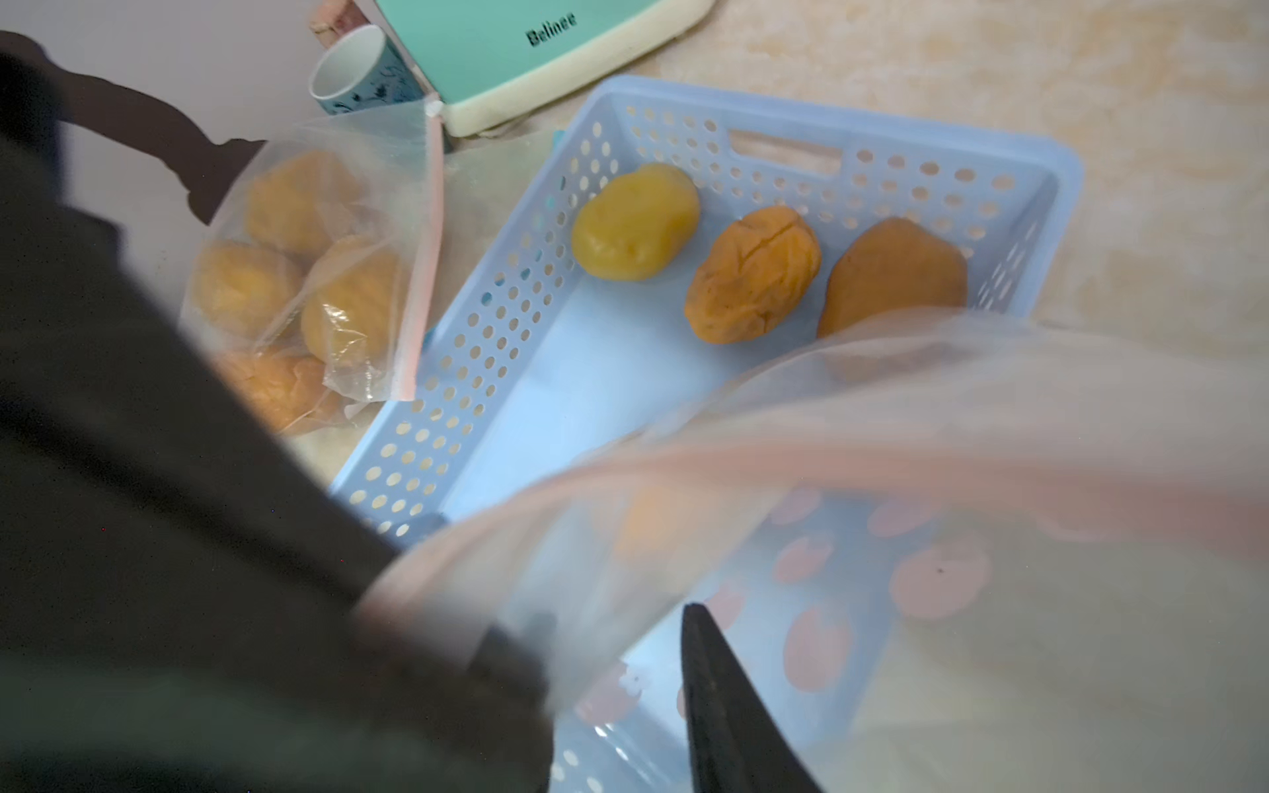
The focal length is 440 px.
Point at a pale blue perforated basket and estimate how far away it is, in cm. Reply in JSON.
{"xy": [562, 356], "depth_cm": 32.5}
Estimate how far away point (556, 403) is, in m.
0.31
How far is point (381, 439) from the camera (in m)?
0.26
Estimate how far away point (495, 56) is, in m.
0.39
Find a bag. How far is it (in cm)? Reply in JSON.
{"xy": [341, 309], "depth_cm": 26.8}
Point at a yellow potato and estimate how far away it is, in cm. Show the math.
Location: (632, 229)
Endpoints: (586, 271), (689, 178)
Size in the image = sqrt((689 - 586)**2 + (271 - 178)**2) = 139 px
Physical size ~ 8.8 cm
Depth = focal length * physical size / size in the image = 440 * 8.8 / 139 = 27.9 cm
